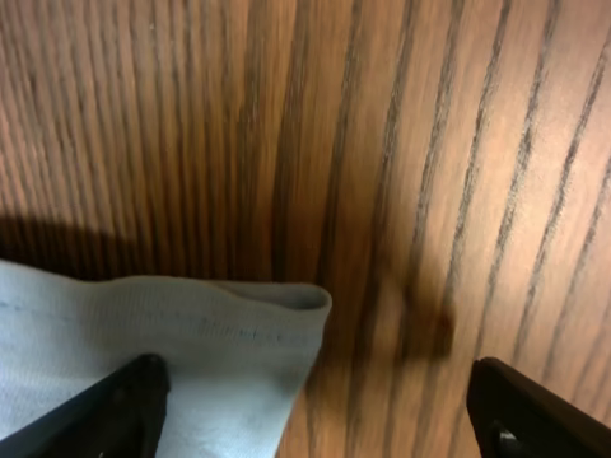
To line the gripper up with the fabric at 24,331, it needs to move 6.3 cm left.
